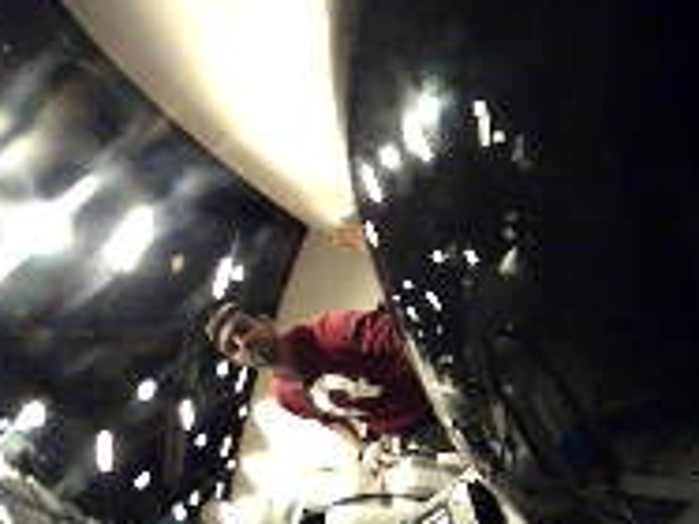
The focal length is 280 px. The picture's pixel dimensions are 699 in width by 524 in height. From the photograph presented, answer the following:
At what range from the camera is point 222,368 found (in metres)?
4.919

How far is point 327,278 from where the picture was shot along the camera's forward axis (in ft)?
18.770

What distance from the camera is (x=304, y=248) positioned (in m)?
5.900

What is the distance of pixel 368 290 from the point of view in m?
5.451

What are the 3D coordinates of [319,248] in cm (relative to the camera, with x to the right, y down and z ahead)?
(-60.4, -25.2, 578.9)

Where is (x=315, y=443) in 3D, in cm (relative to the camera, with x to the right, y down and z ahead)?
(-78.8, 350.5, 516.9)

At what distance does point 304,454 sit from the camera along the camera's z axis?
5.159m

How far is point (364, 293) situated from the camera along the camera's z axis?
17.936ft

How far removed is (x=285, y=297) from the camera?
5.983 metres

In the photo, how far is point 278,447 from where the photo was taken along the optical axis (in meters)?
5.359

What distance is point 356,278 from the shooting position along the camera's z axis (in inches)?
217.31
